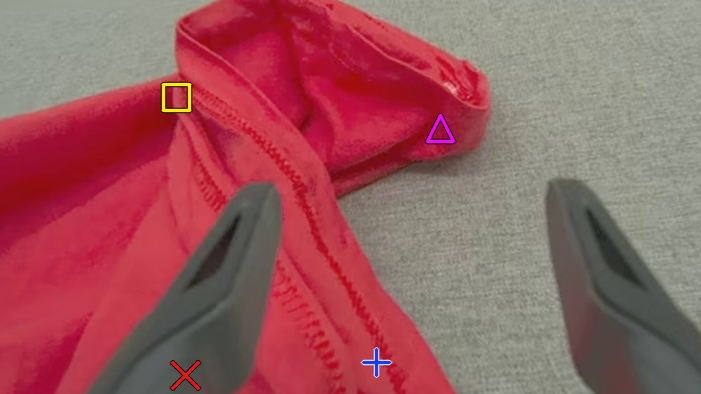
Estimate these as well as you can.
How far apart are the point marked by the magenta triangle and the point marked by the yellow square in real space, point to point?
About 84 mm
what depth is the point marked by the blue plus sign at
About 152 mm
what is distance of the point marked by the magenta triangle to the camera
About 211 mm
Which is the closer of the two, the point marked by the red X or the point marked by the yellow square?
The point marked by the red X
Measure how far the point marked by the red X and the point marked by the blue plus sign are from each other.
About 81 mm
